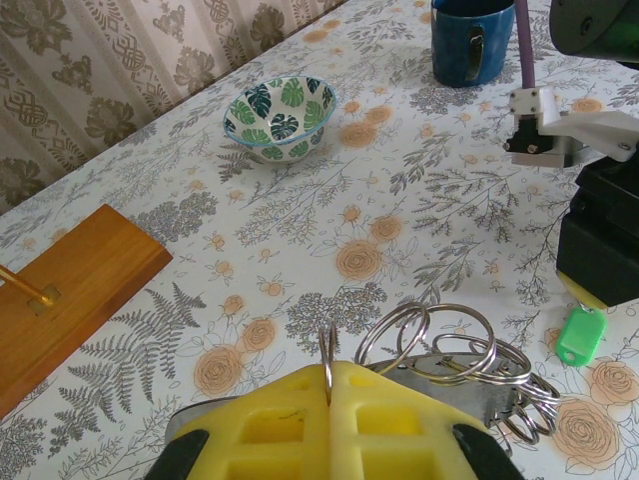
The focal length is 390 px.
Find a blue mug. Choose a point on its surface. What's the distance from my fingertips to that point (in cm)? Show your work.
Where the fingertips would meet: pixel (330, 383), depth ≈ 9.4 cm
Blue mug: pixel (471, 29), depth ≈ 39.7 cm
Ahead = object depth - fingertip depth = 39.7 - 9.4 = 30.3 cm
Right of the fingertips ≈ 15.1 cm
Down from the fingertips ≈ -25.1 cm
Distance = √(ahead² + right² + down²) = √(30.3² + 15.1² + (-25.1)²) = 42.1 cm
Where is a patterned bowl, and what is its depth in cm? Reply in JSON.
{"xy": [278, 119], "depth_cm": 46.6}
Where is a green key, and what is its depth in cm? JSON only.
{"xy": [575, 347], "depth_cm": 26.2}
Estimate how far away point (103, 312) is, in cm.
35.1
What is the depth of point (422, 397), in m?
0.07
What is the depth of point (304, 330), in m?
0.31
